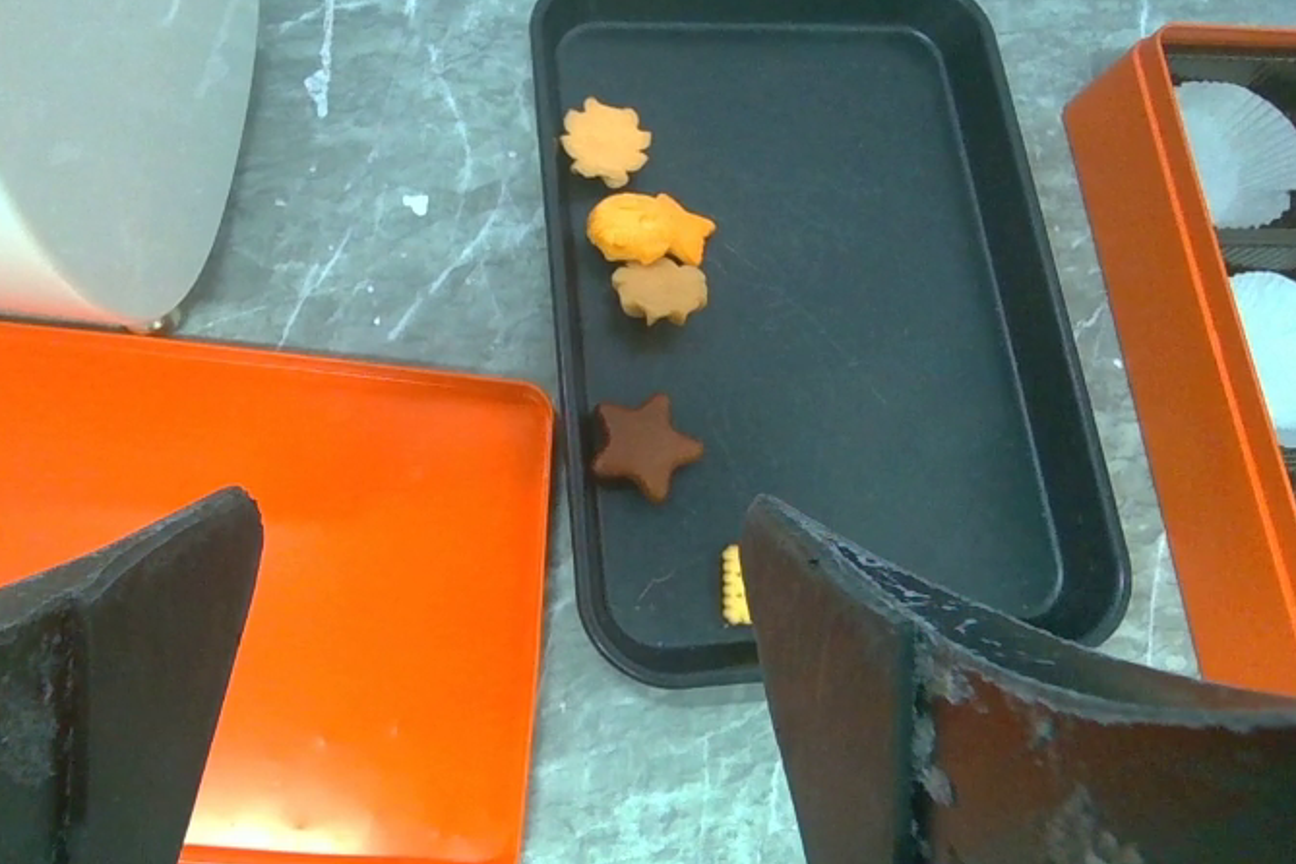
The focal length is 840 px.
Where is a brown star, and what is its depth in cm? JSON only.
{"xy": [646, 446], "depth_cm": 36.2}
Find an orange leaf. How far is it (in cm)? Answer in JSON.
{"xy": [605, 140], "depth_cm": 40.0}
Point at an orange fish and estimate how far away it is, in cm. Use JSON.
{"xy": [648, 229], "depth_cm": 38.4}
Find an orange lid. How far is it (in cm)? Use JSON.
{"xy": [99, 518], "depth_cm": 34.4}
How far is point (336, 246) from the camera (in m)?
0.387
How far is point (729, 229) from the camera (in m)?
0.409
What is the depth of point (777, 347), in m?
0.394
